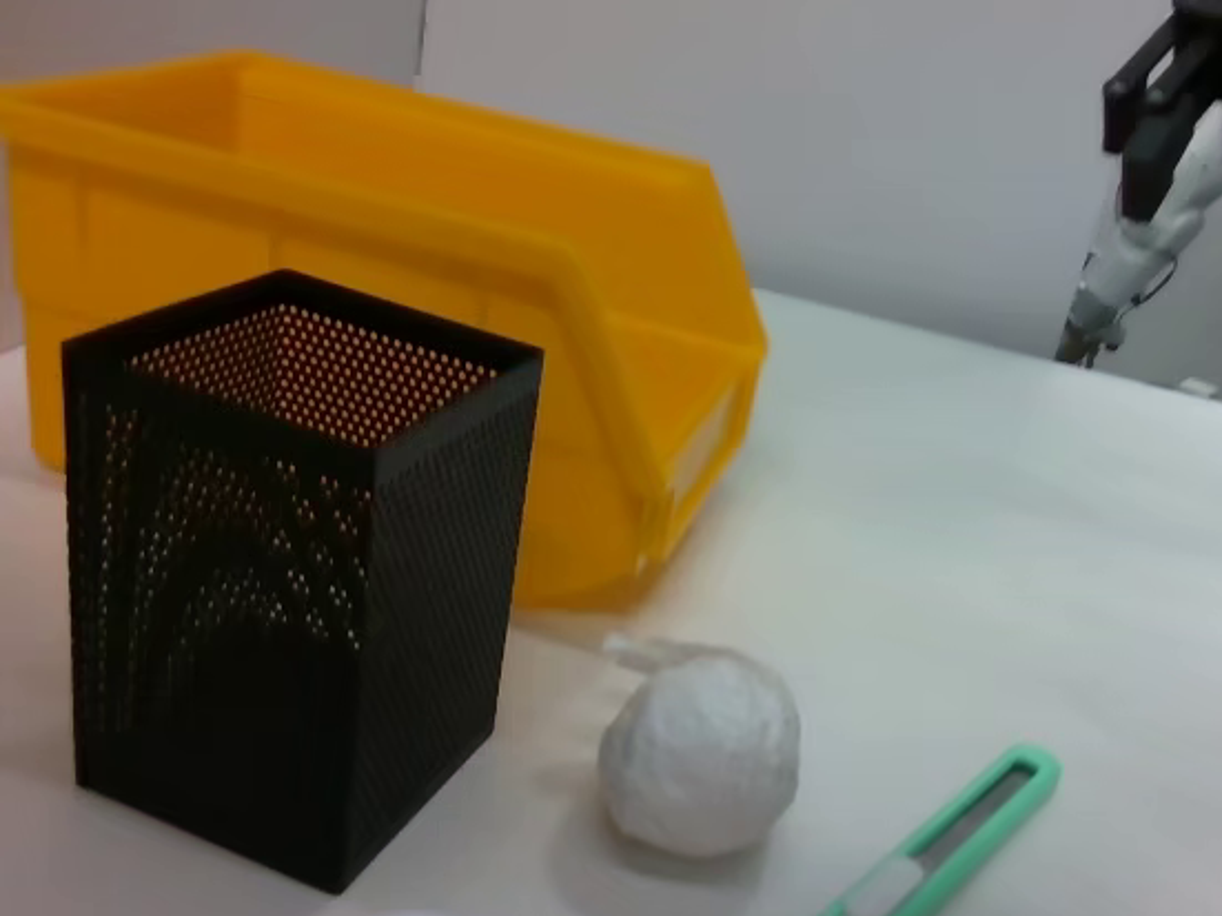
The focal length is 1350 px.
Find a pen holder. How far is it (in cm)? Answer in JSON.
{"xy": [298, 451], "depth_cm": 25.2}
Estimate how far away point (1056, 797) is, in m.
0.37
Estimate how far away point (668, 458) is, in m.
0.39
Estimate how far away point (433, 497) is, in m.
0.28
